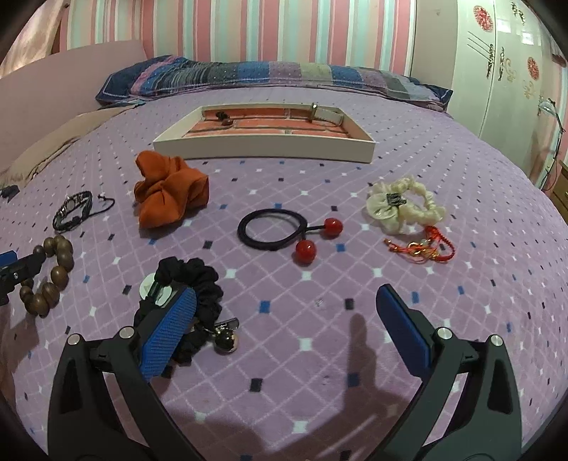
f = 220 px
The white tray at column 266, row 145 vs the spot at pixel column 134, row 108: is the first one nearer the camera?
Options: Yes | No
Yes
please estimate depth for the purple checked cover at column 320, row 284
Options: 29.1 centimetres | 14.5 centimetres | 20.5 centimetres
14.5 centimetres
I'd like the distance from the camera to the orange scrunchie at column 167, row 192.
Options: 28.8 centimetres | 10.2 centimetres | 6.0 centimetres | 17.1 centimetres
17.1 centimetres
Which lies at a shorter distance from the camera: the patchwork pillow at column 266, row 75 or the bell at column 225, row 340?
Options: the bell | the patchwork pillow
the bell
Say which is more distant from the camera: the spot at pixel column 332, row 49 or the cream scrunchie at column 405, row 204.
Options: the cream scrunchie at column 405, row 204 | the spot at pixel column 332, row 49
the spot at pixel column 332, row 49
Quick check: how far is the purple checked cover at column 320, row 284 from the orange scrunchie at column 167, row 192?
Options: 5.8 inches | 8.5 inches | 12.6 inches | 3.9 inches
5.8 inches
